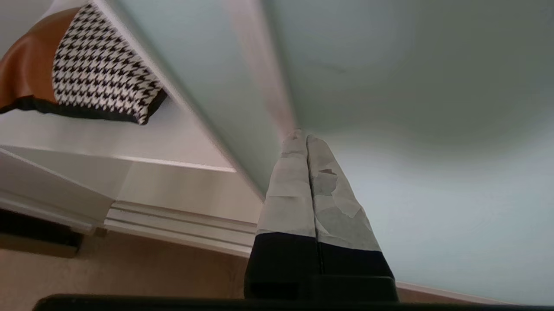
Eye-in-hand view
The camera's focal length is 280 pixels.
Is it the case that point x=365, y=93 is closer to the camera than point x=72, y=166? yes
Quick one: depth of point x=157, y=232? 97.2 centimeters
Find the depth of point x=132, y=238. 105.0 centimeters
